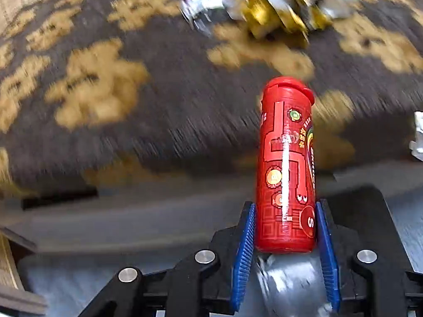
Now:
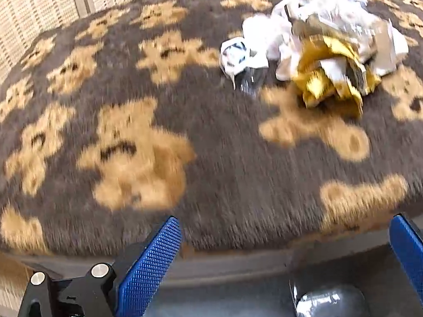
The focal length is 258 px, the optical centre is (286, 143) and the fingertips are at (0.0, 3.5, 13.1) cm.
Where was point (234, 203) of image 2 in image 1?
[178, 114]
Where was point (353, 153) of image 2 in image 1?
[296, 74]
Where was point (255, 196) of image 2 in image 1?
[198, 109]
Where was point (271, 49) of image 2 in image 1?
out of view
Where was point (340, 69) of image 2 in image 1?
[284, 1]
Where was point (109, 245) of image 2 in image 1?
[64, 161]
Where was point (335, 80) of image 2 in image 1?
[277, 8]
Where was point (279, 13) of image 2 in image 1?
out of view
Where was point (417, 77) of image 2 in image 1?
[371, 23]
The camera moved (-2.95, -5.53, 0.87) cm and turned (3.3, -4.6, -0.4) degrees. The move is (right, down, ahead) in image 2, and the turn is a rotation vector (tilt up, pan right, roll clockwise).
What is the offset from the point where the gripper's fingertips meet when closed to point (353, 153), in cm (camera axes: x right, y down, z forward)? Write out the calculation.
Same point in image 1: (296, 74)
Lens distortion: small
With the camera's turn undone = (296, 74) rotated by (-3.3, 4.6, 0.4) degrees = (317, 89)
Parallax in y = 89 − 153 = -64 px
Pixels from centre = 89 − 143 = -54 px
Depth = (focal length × move down − pixels from centre × move ahead) / parallax = (258 × (-5.53) − (-54) × 0.87) / (-64) = (-1426.74 − (-46.98)) / (-64) = -1379.76 / (-64) = 21.6 cm
Right of the camera = (x − centre x) × depth / focal length = (353 − 286) × 21.6 / 258 = 5.6 cm
Down from the camera = (y − centre y) × depth / focal length = (153 − 143) × 21.6 / 258 = 0.8 cm
From the fingertips = (right, down, depth) − fingertips = (5.6, 0.8, 21.6) − (0.0, 3.5, 13.1) = (5.6, -2.7, 8.5) cm
If I closed now, would that point be between the fingertips? no
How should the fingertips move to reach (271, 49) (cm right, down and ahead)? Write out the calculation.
Same point in image 1: out of view, so can't triangulate
Depth ≈ 26.8 cm
Right of the camera ≈ -1.7 cm
Down from the camera ≈ -10.3 cm
From the fingertips = (right, down, depth) − fingertips = (-1.7, -10.3, 26.8) − (0.0, 3.5, 13.1) = (-1.7, -13.8, 13.7) cm
If I closed now, would that point be between the fingertips? no
